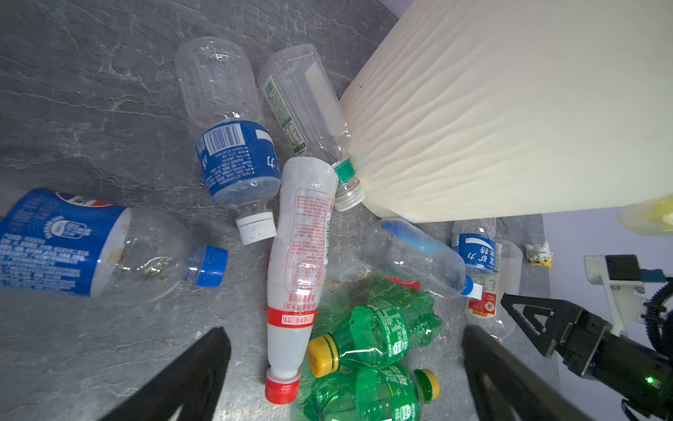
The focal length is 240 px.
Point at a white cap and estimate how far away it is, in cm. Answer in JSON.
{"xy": [256, 225], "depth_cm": 19.9}
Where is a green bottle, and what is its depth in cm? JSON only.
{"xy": [370, 393], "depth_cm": 22.4}
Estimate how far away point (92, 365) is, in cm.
16.9
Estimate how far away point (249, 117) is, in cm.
19.9
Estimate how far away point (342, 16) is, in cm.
36.4
